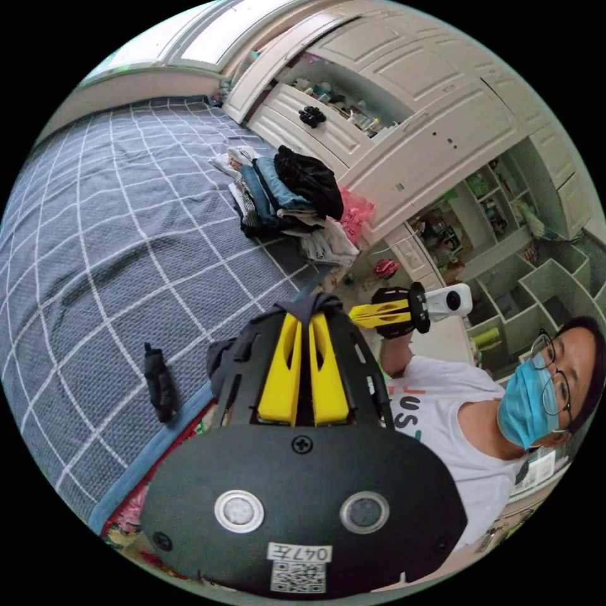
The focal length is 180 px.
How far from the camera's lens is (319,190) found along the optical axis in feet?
1.70

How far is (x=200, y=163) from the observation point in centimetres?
57.3

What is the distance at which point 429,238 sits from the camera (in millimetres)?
1252

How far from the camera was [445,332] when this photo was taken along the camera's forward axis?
3.848ft

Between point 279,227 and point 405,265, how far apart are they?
99.6cm

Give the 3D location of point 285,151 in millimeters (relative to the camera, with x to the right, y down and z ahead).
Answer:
(-76, -568, 496)

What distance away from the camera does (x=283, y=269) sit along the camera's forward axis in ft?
2.15

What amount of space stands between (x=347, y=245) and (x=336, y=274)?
0.17 m

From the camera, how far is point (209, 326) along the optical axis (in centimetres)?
39.9

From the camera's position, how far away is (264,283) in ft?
1.87

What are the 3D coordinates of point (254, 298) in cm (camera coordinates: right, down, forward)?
(-15.8, -2.6, 52.1)

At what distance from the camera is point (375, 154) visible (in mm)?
775

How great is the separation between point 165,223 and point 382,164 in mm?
1141

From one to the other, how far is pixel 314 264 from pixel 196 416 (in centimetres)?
71.1

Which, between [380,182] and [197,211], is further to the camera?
[380,182]

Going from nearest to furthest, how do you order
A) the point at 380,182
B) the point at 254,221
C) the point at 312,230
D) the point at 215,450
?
the point at 215,450, the point at 254,221, the point at 312,230, the point at 380,182

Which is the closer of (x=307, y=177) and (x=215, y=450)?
(x=215, y=450)

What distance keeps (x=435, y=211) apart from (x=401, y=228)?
0.73 meters

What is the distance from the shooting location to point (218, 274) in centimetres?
47.6

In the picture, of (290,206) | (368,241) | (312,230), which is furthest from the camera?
(368,241)

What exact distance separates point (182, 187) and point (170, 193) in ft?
0.20

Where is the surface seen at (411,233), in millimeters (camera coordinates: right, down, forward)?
(705, -494, 1008)

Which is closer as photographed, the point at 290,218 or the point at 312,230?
the point at 290,218
